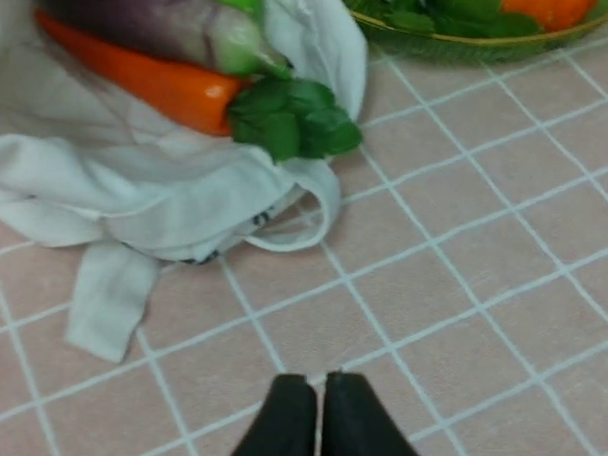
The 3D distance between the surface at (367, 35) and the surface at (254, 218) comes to 170 mm.
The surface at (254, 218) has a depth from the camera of 333 mm.
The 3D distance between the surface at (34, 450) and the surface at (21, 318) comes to 60 mm.
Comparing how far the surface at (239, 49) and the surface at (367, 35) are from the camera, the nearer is the surface at (239, 49).
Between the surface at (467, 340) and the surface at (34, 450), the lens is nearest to the surface at (34, 450).
